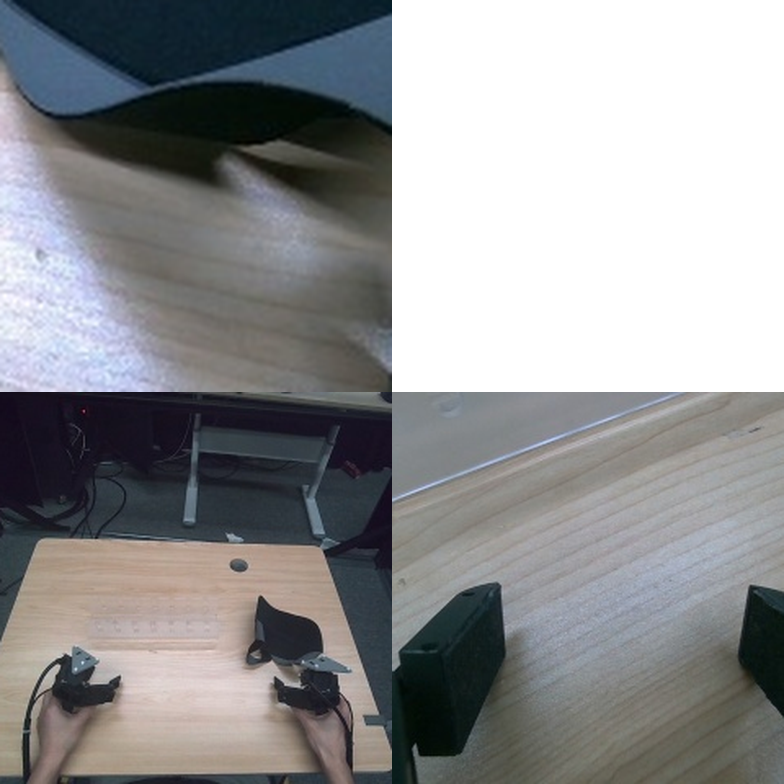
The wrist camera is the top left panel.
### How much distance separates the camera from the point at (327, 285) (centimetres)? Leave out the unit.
11.9

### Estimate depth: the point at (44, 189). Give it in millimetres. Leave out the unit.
119

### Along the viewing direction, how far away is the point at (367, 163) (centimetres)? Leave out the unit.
13.3

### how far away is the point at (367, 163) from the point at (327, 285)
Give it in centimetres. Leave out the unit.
2.5

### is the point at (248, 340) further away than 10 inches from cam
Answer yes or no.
no

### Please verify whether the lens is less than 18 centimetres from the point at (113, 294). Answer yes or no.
yes

